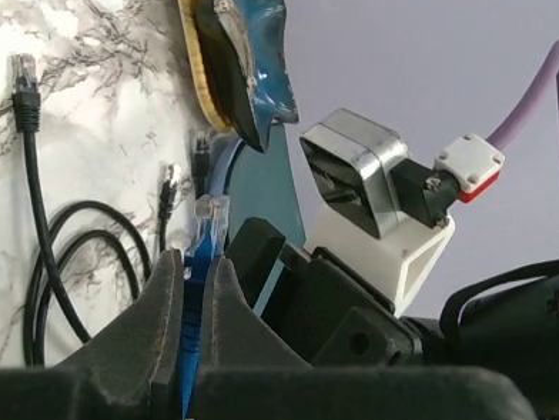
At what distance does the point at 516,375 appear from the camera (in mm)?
236

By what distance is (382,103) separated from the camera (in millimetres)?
663

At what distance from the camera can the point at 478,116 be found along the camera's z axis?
0.639 metres

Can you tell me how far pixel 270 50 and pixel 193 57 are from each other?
0.130 m

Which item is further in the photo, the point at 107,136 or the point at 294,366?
the point at 107,136

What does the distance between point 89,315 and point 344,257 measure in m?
0.199

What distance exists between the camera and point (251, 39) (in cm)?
53.6

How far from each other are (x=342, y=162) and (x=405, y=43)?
47.3 cm

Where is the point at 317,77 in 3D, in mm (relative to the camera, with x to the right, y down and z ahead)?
(44, -159, 677)

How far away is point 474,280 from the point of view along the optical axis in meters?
0.710

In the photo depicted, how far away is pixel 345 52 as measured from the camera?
0.657 m

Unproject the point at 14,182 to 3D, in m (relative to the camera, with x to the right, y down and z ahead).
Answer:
(-0.148, -0.015, 0.299)

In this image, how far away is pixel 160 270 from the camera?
12.7 centimetres

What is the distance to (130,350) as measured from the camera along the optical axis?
83 mm

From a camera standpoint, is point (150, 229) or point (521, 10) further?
point (521, 10)

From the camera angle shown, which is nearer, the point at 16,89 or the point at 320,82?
the point at 16,89

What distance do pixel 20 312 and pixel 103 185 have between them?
10.8cm
